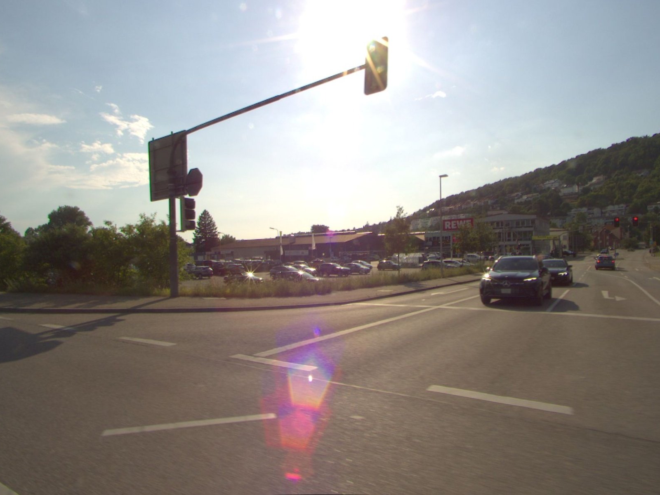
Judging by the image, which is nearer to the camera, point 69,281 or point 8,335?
point 8,335

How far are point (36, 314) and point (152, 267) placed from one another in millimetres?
5494

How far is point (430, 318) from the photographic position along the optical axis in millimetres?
10722

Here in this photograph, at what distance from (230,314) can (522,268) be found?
1140 cm

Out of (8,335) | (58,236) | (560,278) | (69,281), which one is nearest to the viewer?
(8,335)

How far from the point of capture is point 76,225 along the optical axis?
16.2 meters

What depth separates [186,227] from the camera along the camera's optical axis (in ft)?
46.3

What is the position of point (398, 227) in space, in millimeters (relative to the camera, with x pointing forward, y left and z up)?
(30186, -5070, 1409)

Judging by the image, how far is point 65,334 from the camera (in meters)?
7.80

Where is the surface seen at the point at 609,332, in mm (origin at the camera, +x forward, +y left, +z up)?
(8523, -5789, -1699)

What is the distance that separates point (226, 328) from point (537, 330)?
263 inches

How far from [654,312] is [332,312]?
953cm

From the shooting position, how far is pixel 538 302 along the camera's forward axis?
521 inches

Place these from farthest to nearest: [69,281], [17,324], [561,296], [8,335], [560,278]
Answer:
[560,278], [561,296], [69,281], [17,324], [8,335]

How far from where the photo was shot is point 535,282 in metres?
13.2

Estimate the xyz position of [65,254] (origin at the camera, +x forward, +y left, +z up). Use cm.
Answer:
(1531, 1015, -25)

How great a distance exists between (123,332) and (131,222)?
1041cm

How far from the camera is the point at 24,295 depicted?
1345 centimetres

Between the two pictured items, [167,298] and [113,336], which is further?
[167,298]

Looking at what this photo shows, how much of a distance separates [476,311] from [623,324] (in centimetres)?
351

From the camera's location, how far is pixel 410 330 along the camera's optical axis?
344 inches

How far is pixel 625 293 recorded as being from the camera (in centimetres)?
1882

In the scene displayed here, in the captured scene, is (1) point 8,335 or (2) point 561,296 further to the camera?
(2) point 561,296
